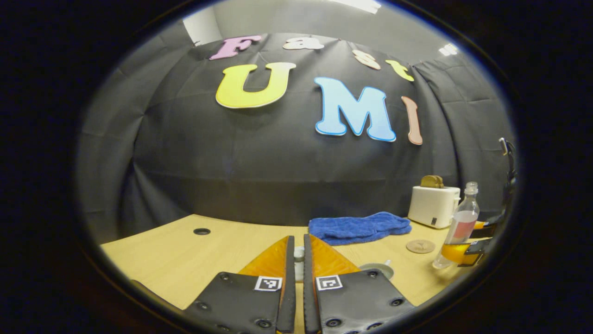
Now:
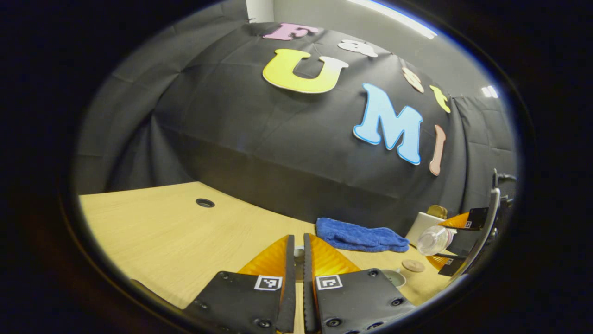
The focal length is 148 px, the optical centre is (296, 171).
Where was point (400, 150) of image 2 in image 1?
[371, 133]
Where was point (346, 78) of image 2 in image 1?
[297, 78]
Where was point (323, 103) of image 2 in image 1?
[280, 110]
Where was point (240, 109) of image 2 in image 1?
[206, 139]
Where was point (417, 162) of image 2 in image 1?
[393, 138]
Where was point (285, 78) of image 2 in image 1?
[238, 97]
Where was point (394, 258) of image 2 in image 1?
[396, 242]
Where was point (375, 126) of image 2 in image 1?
[336, 117]
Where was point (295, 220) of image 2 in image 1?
[287, 227]
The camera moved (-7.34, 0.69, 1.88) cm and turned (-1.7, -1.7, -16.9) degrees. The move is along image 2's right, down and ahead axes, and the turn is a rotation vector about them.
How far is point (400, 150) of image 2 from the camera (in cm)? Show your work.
Same point in image 1: (371, 133)
Lens distortion: too large to triangulate
Depth ≈ 51.6 cm
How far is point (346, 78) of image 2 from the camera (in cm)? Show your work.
Same point in image 1: (297, 78)
Lens distortion: too large to triangulate
Depth ≈ 51.2 cm
